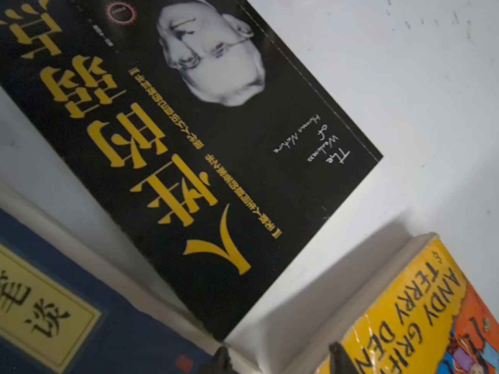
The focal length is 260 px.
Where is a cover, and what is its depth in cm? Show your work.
Pixel: (175, 103)
Edge pixels: (73, 171), (257, 14)
Apparent span = sqrt((257 - 73)^2 + (171 - 14)^2) = 242 px
True span ≈ 15.2 cm
Distance = focal length * true span / apparent span = 260 * 15.2 / 242 = 16.3 cm
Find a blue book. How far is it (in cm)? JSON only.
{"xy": [41, 362], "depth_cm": 11.5}
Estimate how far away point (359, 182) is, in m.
0.169
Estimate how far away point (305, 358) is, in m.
0.141
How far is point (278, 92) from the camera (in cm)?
17.0
